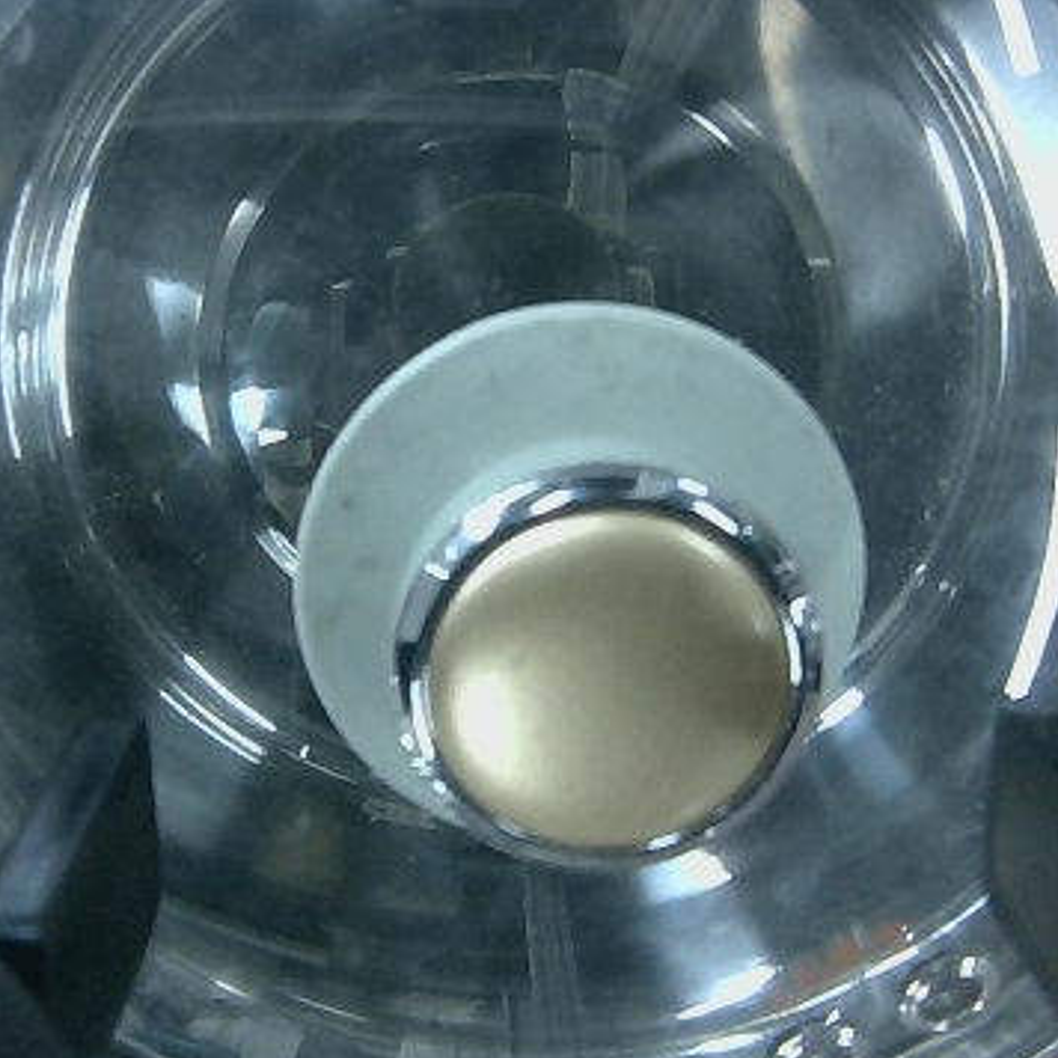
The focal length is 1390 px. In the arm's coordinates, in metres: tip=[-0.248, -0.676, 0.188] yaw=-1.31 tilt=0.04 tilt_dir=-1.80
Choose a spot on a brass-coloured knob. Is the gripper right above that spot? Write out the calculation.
Brass-coloured knob: pixel (607, 679)
Going straight down, the gripper lands at: (567, 757)
Gap right in the picture ≈ 0.003 m
Gap up in the picture ≈ 0.016 m
Picture right, in the arm's axes = (cos(yaw), sin(yaw)) = (cos(-1.31), sin(-1.31)) = (0.258, -0.966)
Picture up, in the arm's axes = (-sin(yaw), cos(yaw)) = (0.966, 0.258)
Move = gap right × picture right + gap up × picture up = 0.003 × (0.258, -0.966) + 0.016 × (0.966, 0.258) = (0.016, 0.001) m
Target = tip + move = (-0.248, -0.676) + (0.016, 0.001) = (-0.232, -0.675) m
Distance to move = √(0.016² + 0.001²) = 0.016 m
Lined up (within 0.02 m)? 0.016 < 0.02, so yes
